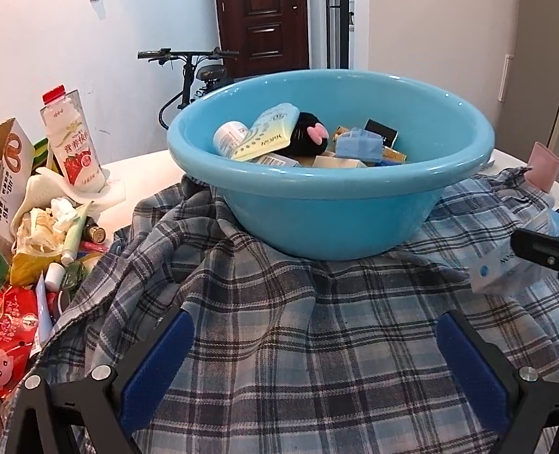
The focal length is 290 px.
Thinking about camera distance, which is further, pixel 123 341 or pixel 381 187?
pixel 123 341

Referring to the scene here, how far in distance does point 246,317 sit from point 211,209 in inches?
4.89

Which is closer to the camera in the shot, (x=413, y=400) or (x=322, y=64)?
(x=413, y=400)

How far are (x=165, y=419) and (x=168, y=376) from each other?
0.364 feet

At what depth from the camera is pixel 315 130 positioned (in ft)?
0.87

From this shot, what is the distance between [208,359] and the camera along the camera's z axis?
19.8 centimetres

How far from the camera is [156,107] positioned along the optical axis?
1.60 metres

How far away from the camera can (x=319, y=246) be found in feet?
0.73

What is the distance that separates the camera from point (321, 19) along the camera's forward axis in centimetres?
255.2

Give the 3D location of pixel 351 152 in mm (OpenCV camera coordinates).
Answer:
(60, -63, 232)

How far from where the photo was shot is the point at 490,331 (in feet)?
0.59

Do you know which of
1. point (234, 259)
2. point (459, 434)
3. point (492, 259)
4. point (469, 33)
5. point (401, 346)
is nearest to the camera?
point (459, 434)

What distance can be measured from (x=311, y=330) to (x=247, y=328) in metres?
0.05

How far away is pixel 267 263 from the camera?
234 millimetres

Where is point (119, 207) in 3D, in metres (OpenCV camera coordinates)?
(-0.232, -0.027, 0.370)

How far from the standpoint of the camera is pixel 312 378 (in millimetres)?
182

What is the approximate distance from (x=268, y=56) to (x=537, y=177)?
3.87 meters

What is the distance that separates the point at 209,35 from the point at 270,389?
11.621 ft

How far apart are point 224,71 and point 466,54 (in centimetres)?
142.5

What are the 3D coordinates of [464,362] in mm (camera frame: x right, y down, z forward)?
(62, 47, 76)

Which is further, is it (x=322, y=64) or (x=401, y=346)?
(x=322, y=64)

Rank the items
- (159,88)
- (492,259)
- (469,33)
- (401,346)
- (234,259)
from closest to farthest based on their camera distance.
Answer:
1. (492,259)
2. (401,346)
3. (234,259)
4. (469,33)
5. (159,88)

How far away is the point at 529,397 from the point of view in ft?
0.14
